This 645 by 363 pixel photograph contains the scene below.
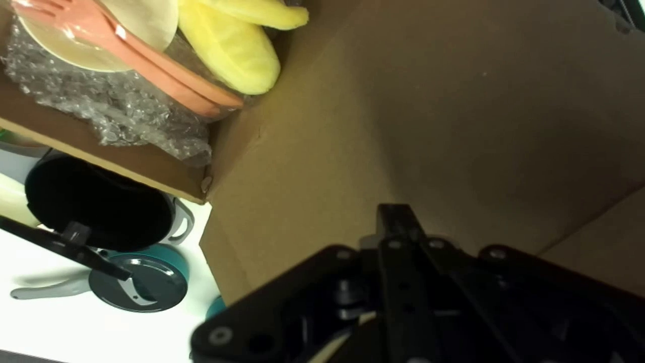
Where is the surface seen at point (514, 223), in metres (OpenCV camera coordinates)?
(0.080, 0.017, 0.157)

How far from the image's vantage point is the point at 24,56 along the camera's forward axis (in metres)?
0.234

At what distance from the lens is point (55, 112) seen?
0.247m

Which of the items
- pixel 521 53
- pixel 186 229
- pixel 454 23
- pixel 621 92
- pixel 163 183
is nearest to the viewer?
pixel 621 92

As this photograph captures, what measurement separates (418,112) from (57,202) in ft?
1.042

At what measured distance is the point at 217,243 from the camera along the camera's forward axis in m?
0.287

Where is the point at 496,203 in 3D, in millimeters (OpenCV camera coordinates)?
(75, 9, 162)

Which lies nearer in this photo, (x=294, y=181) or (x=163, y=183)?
(x=294, y=181)

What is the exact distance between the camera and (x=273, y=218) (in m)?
0.248

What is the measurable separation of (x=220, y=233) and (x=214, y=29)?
0.478 ft

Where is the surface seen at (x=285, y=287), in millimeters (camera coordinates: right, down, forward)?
(-11, 29, 104)

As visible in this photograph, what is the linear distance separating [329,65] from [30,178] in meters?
0.254

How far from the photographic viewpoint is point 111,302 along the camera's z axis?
469 mm

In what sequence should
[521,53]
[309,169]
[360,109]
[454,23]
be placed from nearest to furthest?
[521,53] < [454,23] < [360,109] < [309,169]

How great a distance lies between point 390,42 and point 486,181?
0.092m

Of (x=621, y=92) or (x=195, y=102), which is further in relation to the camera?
(x=195, y=102)

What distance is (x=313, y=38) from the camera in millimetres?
252

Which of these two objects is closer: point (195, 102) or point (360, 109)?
point (360, 109)

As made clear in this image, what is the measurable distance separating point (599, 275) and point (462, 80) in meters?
0.097

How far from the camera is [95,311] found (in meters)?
0.533

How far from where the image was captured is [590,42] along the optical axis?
0.144 meters

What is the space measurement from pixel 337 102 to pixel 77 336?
0.586 meters

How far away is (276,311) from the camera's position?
94mm
